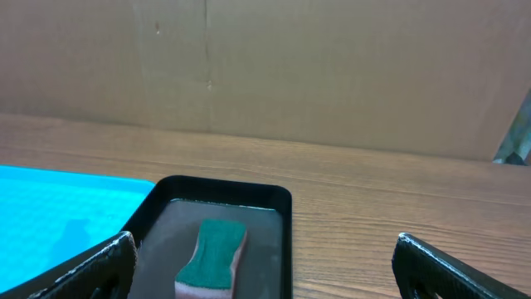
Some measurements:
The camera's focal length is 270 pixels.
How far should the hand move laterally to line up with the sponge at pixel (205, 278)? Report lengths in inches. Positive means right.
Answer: -2.2
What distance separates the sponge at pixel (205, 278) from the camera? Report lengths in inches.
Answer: 10.2
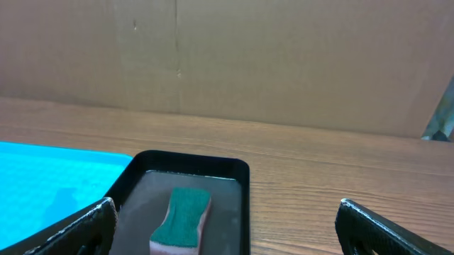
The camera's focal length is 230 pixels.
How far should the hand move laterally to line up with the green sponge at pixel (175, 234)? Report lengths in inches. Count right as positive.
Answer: -2.3
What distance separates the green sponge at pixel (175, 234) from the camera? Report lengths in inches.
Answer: 10.3
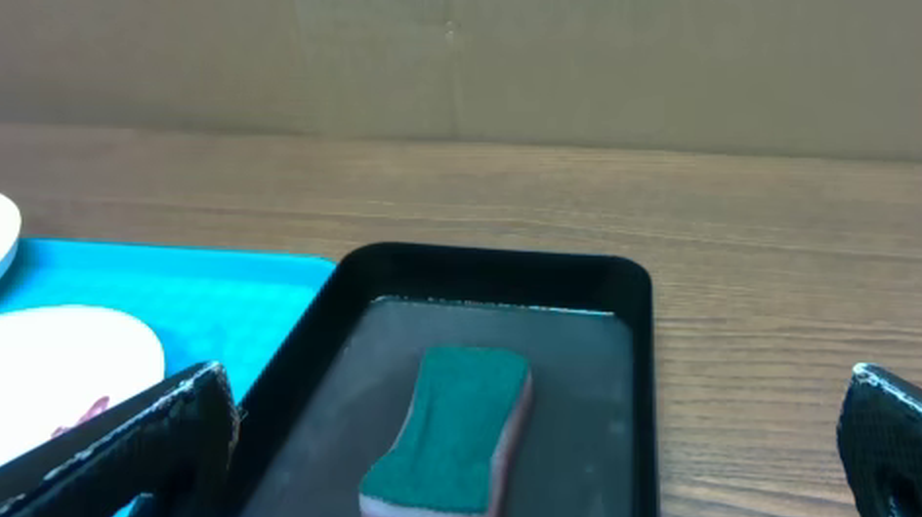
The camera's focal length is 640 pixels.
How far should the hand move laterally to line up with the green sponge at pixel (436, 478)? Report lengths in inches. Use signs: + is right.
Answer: -1.6
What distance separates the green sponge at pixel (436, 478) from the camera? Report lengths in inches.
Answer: 10.2
